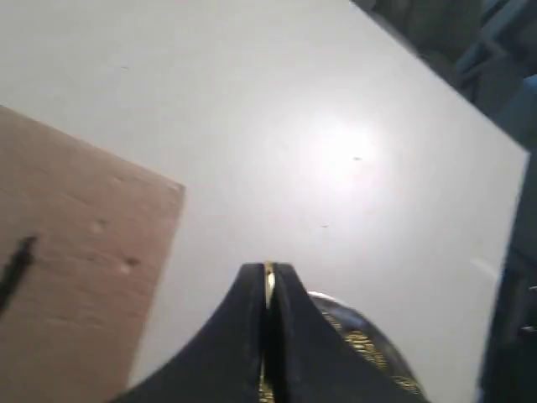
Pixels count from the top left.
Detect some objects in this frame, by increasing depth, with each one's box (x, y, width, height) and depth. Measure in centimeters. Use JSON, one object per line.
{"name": "wooden cutting board", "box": [0, 107, 185, 296], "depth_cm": 23.0}
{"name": "metal bowl", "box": [308, 291, 117, 106], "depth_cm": 37.8}

